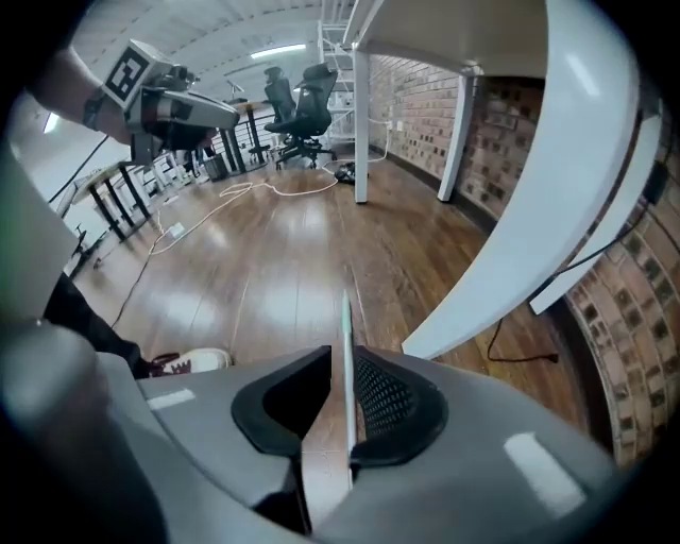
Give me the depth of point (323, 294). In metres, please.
0.427 metres
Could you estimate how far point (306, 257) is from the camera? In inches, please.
20.8 inches
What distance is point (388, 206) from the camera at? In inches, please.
29.8 inches
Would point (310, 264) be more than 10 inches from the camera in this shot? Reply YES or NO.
YES
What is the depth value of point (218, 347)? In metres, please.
0.321 metres
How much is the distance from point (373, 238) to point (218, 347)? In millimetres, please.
591 millimetres
